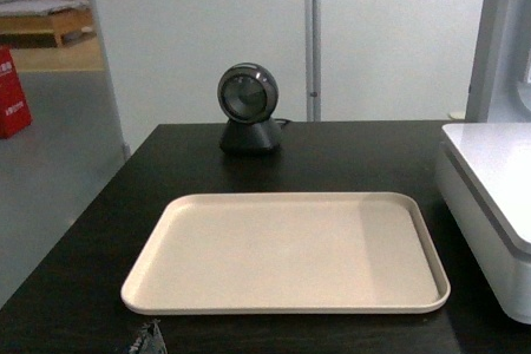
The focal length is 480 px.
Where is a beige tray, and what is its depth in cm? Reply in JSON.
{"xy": [314, 251], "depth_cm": 50.7}
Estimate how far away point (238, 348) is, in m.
0.39
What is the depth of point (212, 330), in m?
0.41
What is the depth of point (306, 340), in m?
0.40
